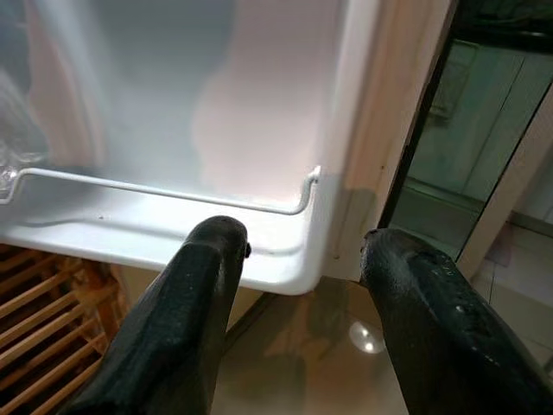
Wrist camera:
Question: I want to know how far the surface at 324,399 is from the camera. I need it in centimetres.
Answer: 83.2 centimetres.

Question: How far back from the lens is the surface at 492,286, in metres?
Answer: 1.053 metres.

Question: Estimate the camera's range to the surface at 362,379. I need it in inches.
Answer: 33.8 inches.

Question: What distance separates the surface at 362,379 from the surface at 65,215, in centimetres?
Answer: 83.2 centimetres.

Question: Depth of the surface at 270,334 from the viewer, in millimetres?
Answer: 925 millimetres.

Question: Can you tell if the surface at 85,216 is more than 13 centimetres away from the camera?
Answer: Yes.

